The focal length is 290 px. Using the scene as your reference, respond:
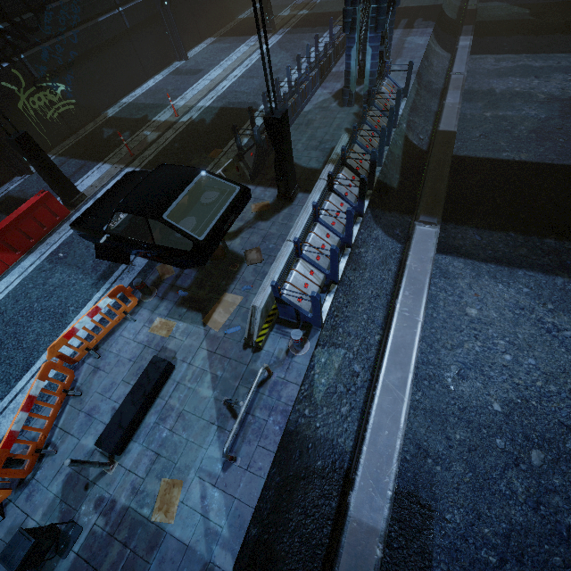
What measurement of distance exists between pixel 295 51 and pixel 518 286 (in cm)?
1699

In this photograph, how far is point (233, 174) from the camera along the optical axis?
1012cm

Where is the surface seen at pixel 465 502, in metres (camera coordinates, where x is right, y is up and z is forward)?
(3.24, -3.91, 5.14)

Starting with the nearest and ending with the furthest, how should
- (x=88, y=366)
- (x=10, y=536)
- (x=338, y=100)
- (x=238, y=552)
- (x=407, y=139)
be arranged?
(x=238, y=552) → (x=10, y=536) → (x=88, y=366) → (x=407, y=139) → (x=338, y=100)

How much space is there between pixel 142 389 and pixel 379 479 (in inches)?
184

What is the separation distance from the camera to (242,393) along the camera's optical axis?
18.7ft

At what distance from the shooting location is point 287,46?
55.5 feet

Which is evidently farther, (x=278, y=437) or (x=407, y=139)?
(x=407, y=139)

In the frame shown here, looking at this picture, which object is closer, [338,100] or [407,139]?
[407,139]

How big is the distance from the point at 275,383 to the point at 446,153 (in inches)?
373

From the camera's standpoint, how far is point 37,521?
16.2 ft

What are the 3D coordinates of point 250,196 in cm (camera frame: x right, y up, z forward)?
(-82, 205, 661)

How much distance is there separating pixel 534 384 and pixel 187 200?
8.54m

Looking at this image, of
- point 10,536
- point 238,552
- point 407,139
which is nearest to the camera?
point 238,552

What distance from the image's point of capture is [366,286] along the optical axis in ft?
25.0

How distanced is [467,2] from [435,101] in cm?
1192

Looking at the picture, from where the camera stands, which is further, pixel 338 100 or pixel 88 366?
pixel 338 100

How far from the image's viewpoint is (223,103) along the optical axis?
13648 mm

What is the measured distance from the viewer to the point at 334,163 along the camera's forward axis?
325 inches

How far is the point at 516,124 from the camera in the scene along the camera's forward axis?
1135cm

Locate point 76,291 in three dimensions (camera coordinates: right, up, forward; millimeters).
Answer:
(-5805, -161, 7922)

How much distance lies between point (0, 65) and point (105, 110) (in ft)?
14.6

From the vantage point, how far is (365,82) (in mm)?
10758
